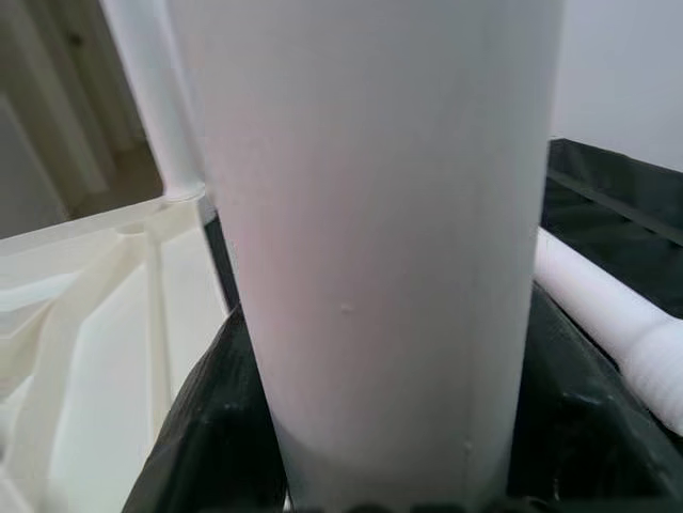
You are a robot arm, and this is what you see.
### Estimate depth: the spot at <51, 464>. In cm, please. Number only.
21

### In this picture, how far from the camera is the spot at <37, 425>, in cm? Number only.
23

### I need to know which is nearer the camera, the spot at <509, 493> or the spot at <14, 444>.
spot at <509, 493>

